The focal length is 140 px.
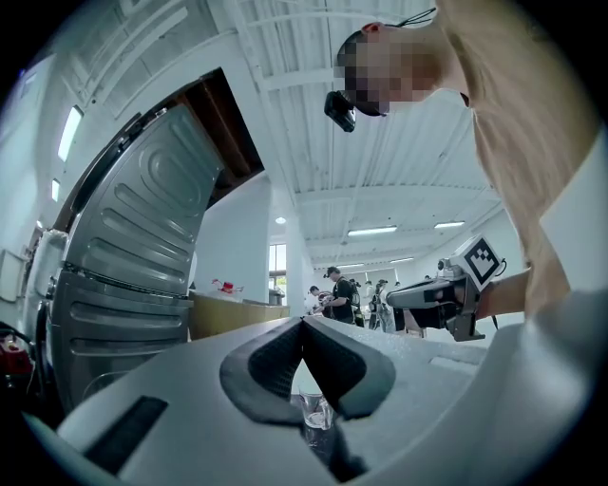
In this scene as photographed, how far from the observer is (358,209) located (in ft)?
9.46

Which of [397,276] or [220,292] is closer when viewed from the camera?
[220,292]

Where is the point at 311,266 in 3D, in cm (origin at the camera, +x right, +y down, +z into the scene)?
(24.3, 68.6, 449.8)

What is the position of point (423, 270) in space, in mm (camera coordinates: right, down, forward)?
(4249, 901, 4182)

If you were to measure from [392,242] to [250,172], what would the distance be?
13.867ft

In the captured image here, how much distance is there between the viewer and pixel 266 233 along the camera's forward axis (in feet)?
5.02

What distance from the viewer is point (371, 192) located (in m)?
2.26

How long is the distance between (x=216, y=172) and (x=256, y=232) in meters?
0.85

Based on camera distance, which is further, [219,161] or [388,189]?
[388,189]

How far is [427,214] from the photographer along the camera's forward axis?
300.2cm

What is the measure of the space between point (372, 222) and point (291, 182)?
7.812 feet

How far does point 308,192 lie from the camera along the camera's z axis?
2.40m

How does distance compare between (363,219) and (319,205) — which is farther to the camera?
(363,219)

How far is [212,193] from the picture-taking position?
5.325 feet

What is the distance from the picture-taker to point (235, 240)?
1535 mm

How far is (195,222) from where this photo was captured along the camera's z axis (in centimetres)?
59.9

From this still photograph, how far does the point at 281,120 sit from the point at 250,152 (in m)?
0.57

